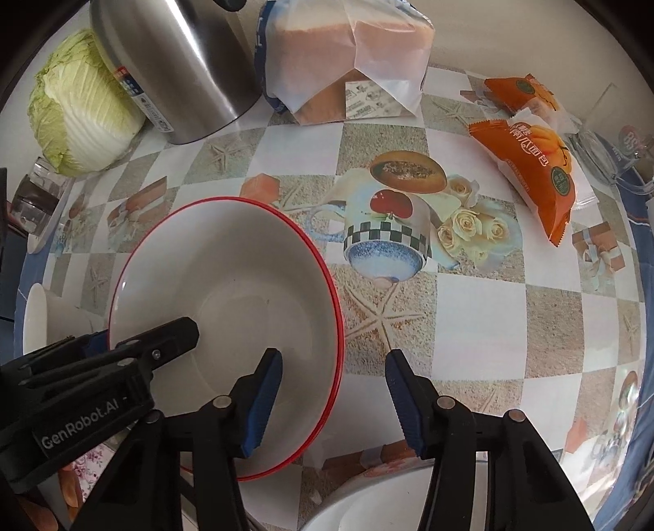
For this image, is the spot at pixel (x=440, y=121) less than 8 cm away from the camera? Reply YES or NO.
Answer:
NO
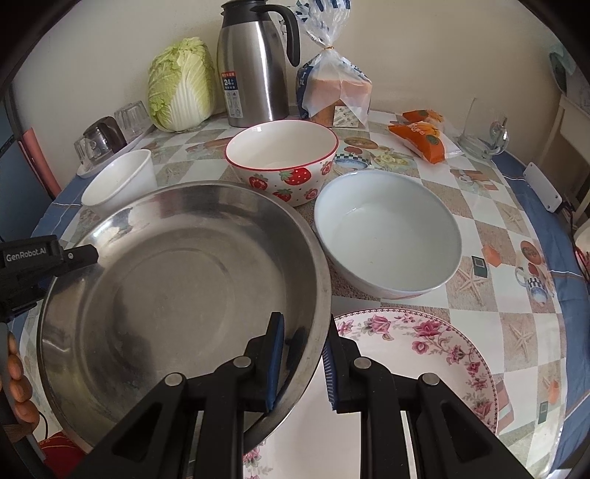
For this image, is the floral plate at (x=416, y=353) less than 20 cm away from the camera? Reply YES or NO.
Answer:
YES
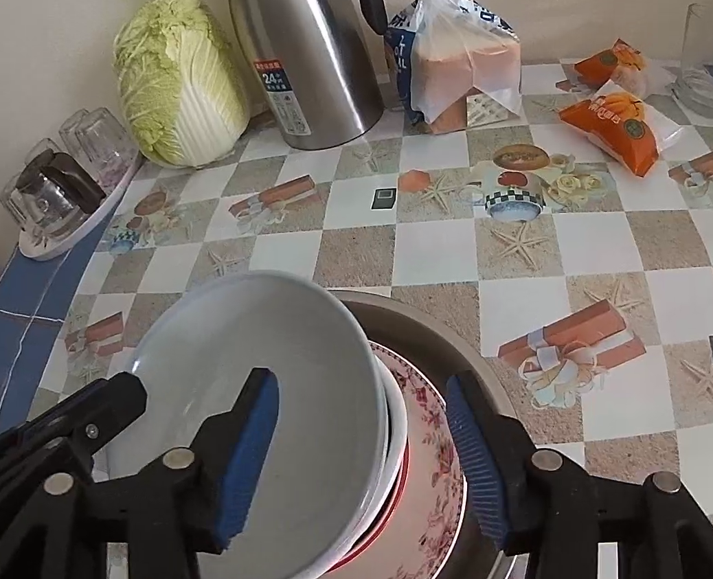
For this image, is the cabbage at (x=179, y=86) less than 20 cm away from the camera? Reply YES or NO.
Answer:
NO
